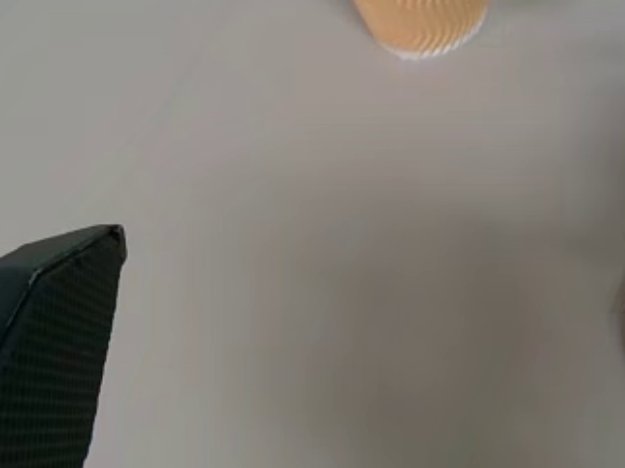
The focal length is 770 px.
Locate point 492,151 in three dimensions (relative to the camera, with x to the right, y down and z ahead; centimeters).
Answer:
(7.0, -3.3, 30.0)

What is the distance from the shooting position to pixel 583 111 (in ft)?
0.963

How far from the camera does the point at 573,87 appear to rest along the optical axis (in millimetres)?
300

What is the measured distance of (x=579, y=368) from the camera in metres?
0.248

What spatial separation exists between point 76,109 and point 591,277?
10.80 inches

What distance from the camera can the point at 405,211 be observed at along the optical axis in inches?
11.81

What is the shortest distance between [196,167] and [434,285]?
0.430 feet

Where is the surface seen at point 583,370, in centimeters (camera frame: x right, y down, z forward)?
(8.7, 4.4, 24.8)

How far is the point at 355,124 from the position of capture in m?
0.331

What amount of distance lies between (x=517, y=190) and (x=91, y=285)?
0.223 meters

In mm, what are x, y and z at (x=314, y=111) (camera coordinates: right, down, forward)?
(1, -56, 343)

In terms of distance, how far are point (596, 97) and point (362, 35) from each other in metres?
0.113

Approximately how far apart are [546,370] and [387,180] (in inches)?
3.93

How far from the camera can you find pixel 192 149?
0.358 metres

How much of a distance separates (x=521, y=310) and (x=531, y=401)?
0.104 ft

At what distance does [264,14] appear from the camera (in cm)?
38.6

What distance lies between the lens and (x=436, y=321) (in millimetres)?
272

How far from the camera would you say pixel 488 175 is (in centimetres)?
29.5
